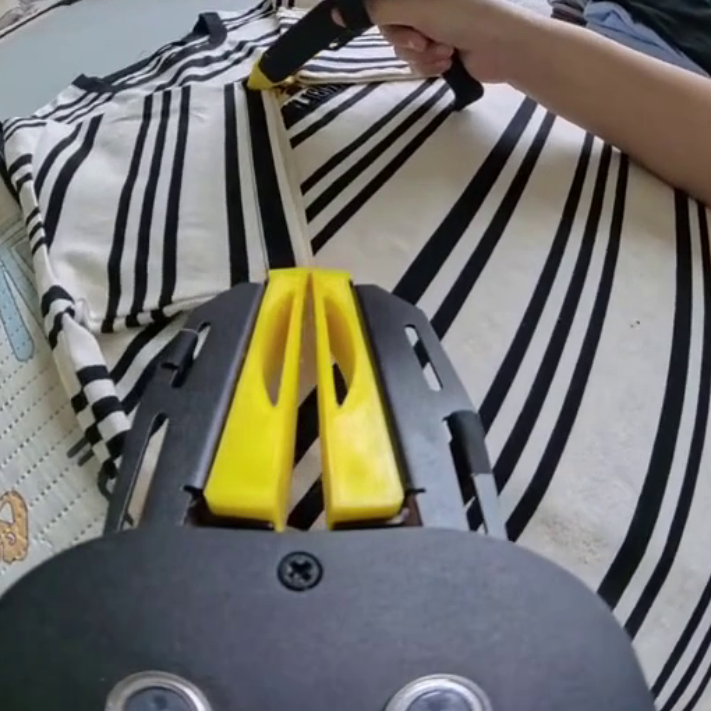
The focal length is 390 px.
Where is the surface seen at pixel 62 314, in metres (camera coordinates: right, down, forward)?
(-0.186, -0.017, 0.205)

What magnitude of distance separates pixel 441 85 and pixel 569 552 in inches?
16.67

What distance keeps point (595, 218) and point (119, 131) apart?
0.464 meters

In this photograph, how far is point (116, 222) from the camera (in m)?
0.257

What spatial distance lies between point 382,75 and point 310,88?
8.4 centimetres

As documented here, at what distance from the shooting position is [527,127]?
32.2cm

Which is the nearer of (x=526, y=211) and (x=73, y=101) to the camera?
(x=526, y=211)

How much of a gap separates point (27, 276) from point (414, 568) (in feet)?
1.155

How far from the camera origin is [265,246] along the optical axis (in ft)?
0.805

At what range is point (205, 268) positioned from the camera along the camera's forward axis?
241 millimetres

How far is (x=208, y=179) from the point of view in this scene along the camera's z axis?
27.9 cm

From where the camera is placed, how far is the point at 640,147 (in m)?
0.276

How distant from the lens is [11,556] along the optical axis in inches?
6.48

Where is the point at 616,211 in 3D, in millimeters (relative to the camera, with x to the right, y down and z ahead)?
(223, -106, 274)

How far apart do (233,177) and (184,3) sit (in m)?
0.688

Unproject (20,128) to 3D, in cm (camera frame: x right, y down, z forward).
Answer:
(-36.7, -22.8, 27.3)

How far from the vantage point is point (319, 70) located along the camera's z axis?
0.342m

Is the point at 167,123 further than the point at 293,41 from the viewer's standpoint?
Yes

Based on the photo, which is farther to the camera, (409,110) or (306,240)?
(409,110)

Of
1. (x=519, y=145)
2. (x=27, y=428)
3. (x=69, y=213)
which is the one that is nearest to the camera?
(x=27, y=428)

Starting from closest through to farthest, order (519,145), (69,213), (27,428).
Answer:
(27,428)
(69,213)
(519,145)

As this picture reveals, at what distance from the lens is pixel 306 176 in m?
0.282

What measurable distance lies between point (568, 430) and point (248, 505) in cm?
19.2
